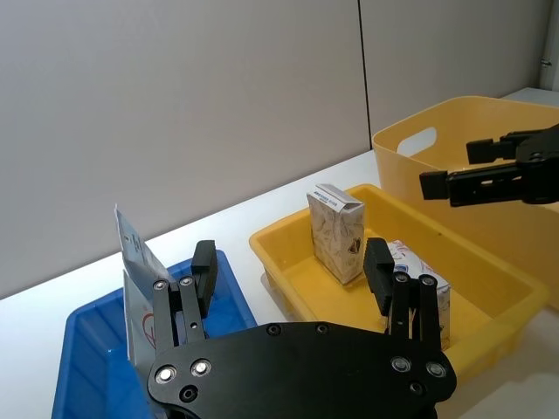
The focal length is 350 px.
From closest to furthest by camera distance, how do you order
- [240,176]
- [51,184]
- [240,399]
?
1. [240,399]
2. [51,184]
3. [240,176]

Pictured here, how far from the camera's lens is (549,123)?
0.437 meters

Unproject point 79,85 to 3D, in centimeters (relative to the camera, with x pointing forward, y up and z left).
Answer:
(44.9, 16.6, 26.3)

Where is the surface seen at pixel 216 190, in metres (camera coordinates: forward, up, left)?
(0.616, 0.036, 0.111)

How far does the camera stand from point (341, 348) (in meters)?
0.116

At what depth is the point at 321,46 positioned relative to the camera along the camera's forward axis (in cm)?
57.7

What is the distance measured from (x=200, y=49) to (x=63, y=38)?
0.561 feet

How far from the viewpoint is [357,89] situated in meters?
0.653

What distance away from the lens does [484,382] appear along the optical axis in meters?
0.315

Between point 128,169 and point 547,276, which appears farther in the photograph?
point 128,169

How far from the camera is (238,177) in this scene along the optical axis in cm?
62.6

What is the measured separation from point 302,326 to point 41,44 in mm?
480

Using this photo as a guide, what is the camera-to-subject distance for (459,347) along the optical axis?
254 millimetres

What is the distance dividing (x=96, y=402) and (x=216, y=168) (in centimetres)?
37.6

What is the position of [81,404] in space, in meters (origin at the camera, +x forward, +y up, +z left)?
(0.324, -0.184, 0.187)

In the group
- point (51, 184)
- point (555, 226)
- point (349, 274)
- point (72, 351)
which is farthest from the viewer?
point (51, 184)

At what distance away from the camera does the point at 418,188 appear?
0.420m

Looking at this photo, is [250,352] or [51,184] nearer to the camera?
[250,352]

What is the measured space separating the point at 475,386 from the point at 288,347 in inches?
11.38

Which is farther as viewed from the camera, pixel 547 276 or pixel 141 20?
pixel 141 20

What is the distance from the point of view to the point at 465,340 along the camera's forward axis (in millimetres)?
259

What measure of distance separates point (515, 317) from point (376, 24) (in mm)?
527

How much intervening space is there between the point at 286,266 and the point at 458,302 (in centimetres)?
20.7
